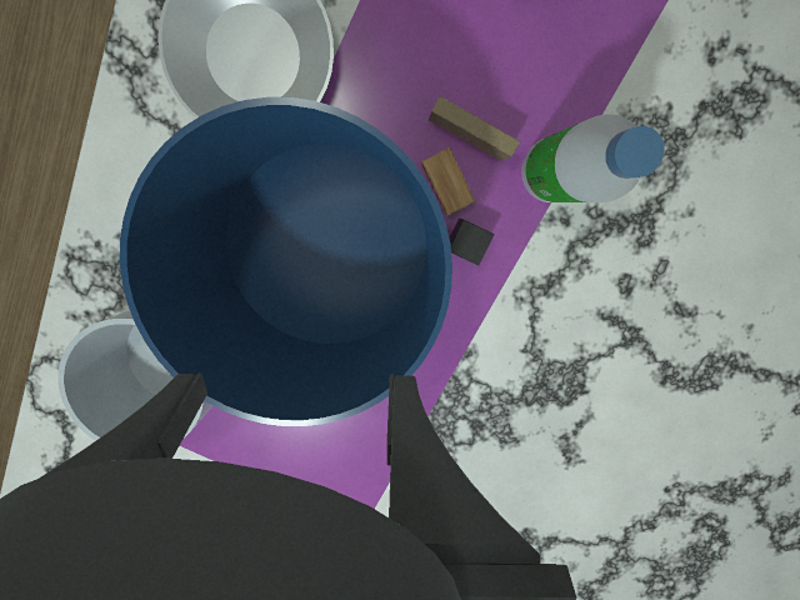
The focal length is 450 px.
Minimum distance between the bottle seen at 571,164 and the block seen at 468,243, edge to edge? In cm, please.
5

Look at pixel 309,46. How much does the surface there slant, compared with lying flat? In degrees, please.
31

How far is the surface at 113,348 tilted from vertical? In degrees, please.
5

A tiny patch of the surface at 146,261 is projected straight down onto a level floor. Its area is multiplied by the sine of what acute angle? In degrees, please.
1

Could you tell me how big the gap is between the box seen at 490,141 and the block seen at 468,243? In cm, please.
6

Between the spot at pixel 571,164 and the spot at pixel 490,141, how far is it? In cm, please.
9

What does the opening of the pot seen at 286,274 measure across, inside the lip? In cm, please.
20

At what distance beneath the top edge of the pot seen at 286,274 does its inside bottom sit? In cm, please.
16

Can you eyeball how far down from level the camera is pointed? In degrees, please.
78

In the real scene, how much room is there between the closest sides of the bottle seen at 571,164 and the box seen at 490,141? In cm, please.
2

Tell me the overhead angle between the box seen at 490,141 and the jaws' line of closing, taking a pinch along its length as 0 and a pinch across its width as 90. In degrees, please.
27

